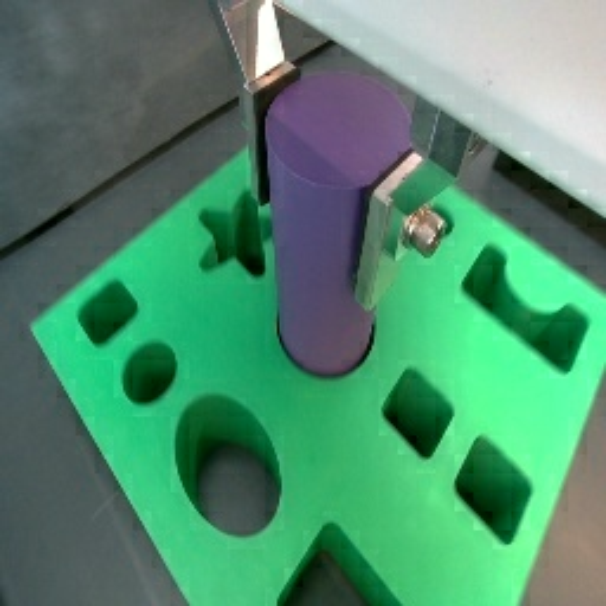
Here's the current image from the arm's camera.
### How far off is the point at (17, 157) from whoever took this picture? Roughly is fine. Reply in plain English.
I'd say 11in.

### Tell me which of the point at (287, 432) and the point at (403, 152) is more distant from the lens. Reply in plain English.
The point at (287, 432) is further away.

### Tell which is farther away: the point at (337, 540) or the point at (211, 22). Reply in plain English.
The point at (211, 22) lies farther out.

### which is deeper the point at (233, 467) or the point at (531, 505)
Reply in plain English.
The point at (233, 467), by depth.

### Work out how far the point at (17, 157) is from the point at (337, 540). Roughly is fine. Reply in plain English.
approx 12in

